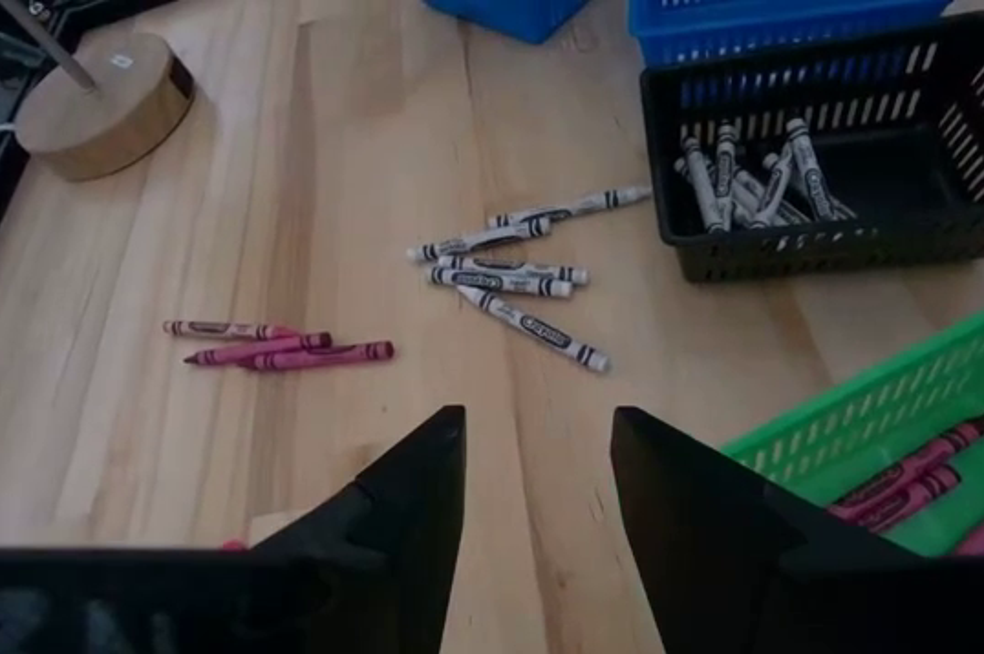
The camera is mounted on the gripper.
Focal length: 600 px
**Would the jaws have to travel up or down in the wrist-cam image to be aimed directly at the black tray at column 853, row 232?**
Aiming the end effector at the black tray at column 853, row 232 requires, in the camera image, a move up.

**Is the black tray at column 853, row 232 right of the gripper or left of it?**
Relative to the end effector, the black tray at column 853, row 232 falls on the right.

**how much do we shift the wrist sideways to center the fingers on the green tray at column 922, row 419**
The sideways correction needed to align the end effector with the green tray at column 922, row 419 is 159 millimeters right.

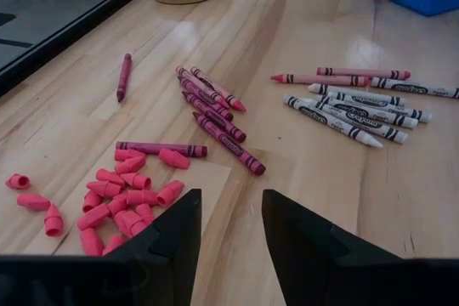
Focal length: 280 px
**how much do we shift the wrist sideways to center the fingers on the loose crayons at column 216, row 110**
The sideways correction needed to align the end effector with the loose crayons at column 216, row 110 is 4 millimeters left.

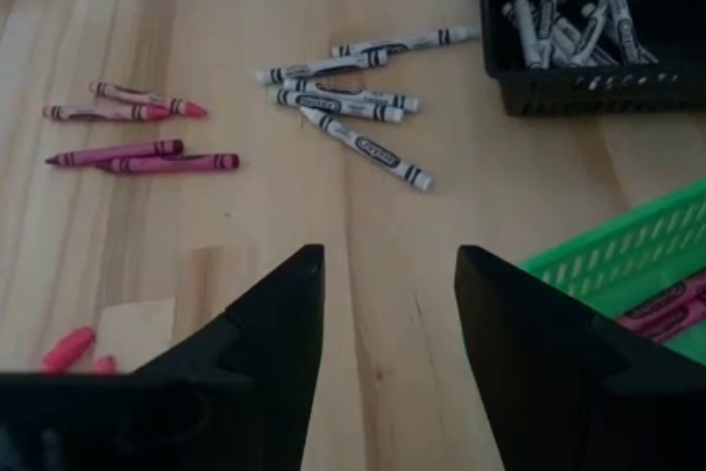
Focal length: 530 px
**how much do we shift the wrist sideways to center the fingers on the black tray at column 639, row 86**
The sideways correction needed to align the end effector with the black tray at column 639, row 86 is 126 millimeters right.

